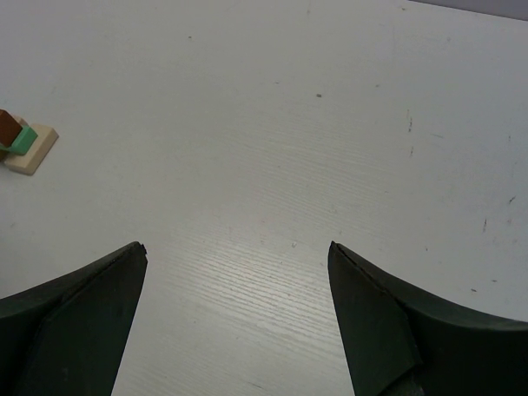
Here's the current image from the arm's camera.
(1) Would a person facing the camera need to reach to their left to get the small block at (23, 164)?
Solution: no
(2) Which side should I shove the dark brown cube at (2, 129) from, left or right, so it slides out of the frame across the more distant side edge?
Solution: left
